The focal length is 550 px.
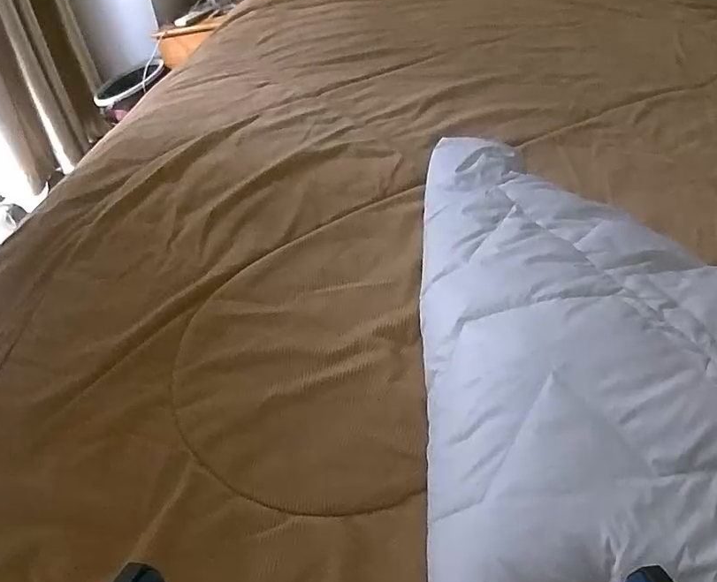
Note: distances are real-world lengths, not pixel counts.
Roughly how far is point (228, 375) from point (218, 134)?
1.333 ft

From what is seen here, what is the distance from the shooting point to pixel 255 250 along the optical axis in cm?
58.0

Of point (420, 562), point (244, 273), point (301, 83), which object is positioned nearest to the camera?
point (420, 562)

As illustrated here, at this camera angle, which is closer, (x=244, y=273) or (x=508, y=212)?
(x=508, y=212)

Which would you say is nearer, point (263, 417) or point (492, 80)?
point (263, 417)

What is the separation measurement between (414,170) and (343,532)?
425 millimetres

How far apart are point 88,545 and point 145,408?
138 mm

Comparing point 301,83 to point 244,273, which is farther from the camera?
point 301,83

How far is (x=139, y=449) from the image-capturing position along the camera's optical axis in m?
0.440

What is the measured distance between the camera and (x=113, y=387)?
0.484 metres

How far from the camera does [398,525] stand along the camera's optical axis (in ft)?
1.200

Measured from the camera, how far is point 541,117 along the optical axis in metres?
0.695

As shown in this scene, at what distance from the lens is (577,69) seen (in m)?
0.797

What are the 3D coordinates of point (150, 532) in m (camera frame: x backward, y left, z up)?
(-0.386, 0.174, -0.188)

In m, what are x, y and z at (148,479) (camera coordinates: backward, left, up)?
(-0.420, 0.183, -0.154)

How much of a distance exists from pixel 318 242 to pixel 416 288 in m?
0.125

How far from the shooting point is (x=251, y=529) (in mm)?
380

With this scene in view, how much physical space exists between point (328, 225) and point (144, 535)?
36.6 centimetres

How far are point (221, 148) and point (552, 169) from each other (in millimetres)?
432

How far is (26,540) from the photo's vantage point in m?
0.380

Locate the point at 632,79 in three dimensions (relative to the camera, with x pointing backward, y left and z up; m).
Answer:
(-0.777, -0.440, 0.378)

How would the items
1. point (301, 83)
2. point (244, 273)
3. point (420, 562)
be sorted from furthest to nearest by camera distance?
point (301, 83)
point (244, 273)
point (420, 562)

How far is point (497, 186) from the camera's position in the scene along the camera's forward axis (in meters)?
0.422
